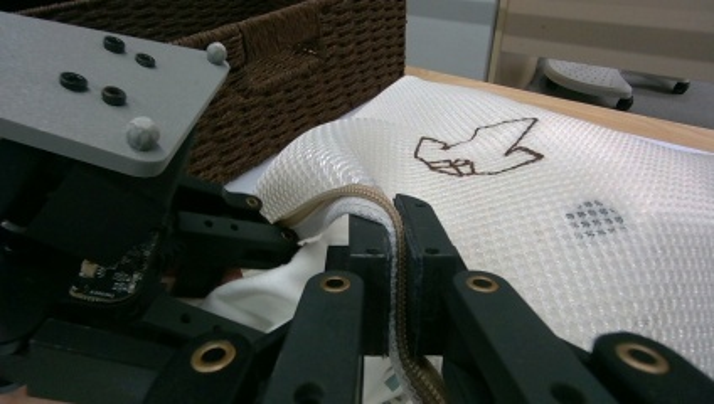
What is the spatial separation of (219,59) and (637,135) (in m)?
0.41

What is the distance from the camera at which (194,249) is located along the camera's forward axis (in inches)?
5.13

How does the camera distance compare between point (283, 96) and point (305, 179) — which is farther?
point (283, 96)

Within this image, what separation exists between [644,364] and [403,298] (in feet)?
0.18

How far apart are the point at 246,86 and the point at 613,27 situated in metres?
1.30

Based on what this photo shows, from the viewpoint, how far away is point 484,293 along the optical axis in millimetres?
82

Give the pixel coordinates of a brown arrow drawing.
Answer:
(480, 147)

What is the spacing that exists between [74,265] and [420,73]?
46.5 centimetres

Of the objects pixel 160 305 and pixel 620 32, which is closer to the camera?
pixel 160 305

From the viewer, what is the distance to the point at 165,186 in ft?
0.25

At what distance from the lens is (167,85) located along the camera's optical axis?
75mm

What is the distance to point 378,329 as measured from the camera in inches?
3.89

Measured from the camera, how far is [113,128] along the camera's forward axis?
0.06m

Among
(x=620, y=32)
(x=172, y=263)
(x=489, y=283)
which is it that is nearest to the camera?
(x=489, y=283)

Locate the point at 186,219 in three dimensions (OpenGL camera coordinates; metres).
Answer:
(-0.060, -0.006, -0.129)

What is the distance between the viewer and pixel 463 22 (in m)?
1.36

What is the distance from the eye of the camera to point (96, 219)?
0.07m

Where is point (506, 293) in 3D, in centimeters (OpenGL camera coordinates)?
(3.4, -2.1, -8.2)
